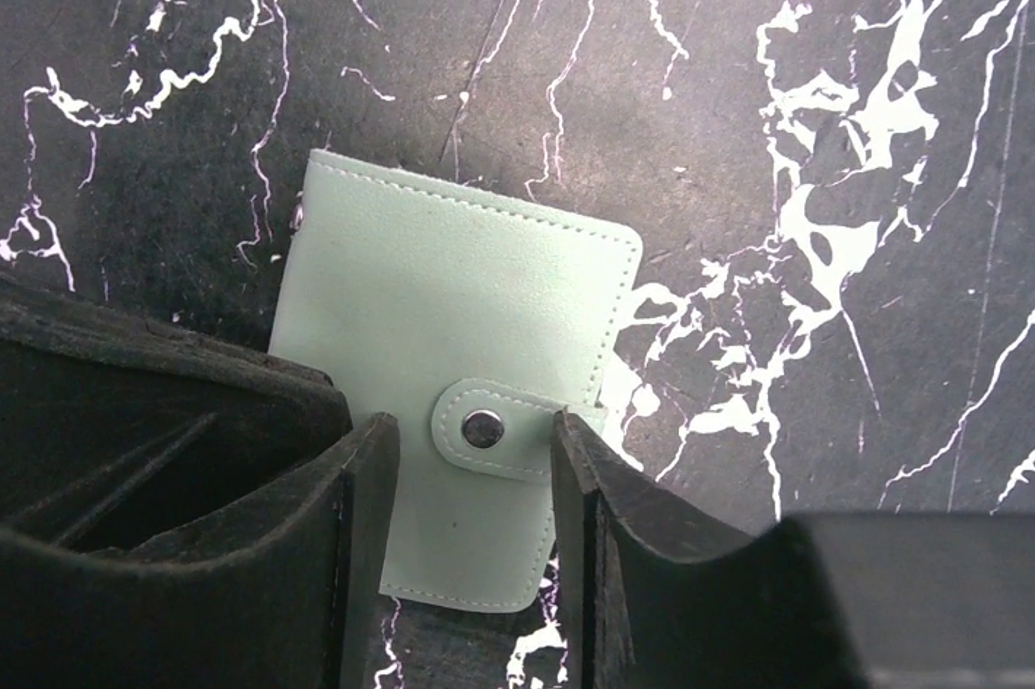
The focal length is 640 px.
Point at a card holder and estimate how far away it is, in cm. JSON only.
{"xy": [454, 291], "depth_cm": 14.4}
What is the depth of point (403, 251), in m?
0.146
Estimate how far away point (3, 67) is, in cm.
13.9
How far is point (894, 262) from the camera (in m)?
0.163
